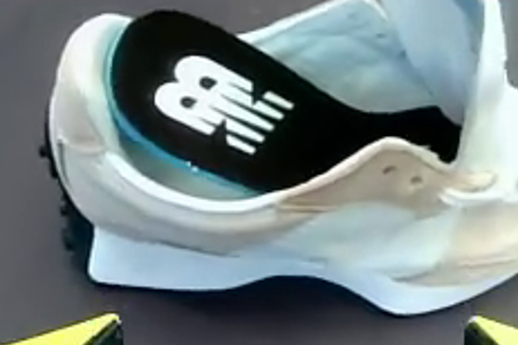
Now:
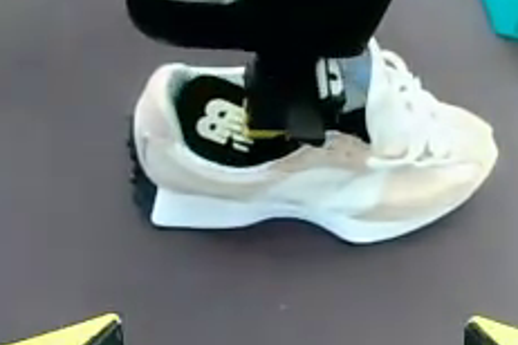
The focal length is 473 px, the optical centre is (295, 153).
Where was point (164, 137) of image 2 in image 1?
[89, 143]
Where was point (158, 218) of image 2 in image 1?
[97, 271]
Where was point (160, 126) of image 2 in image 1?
[80, 124]
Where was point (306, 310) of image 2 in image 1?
out of view
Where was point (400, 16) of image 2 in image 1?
hidden
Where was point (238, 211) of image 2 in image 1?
[223, 267]
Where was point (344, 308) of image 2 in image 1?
out of view
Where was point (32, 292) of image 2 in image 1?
out of view
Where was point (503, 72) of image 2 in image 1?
out of view
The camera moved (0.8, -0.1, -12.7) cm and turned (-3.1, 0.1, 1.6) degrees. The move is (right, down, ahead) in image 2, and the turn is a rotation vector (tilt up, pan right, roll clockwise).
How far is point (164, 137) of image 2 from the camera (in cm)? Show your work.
Same point in image 1: (89, 143)
Lens distortion: too large to triangulate
Depth by eye: about 27.6 cm
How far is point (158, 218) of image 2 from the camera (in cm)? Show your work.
Same point in image 1: (97, 271)
Lens distortion: too large to triangulate
Depth by eye: about 33.9 cm
